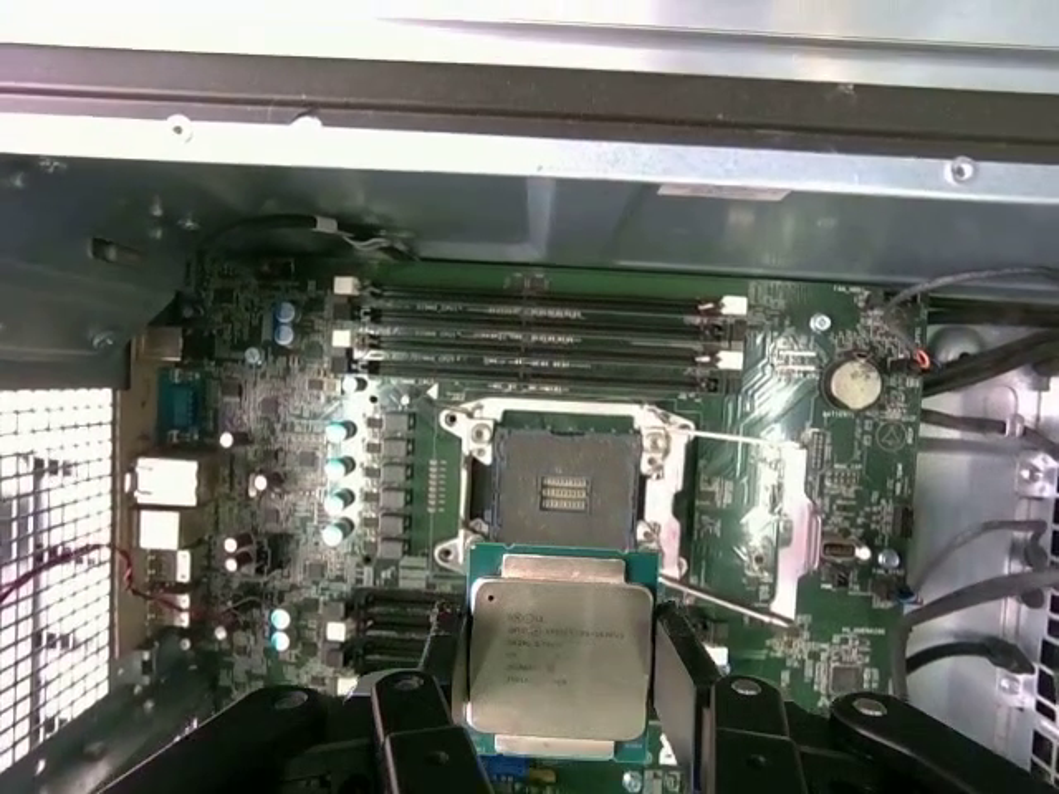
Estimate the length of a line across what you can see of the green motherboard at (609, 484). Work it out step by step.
Actual size ≈ 28.4 cm
Edge pixels: (221, 477), (911, 490)
Size in the image = √((911 - 221)² + (490 - 477)²) = 690 px
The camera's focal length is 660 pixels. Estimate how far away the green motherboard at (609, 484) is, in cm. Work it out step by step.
Distance = focal length · actual size / size in the image = 660 · 28.4 / 690 = 27.2 cm
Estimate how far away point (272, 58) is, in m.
0.11
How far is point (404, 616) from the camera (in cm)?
26.9
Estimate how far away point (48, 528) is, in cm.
20.3
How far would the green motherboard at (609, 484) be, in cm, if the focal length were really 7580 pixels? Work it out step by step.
Distance = focal length · actual size / size in the image = 7580 · 28.4 / 690 = 312.0 cm
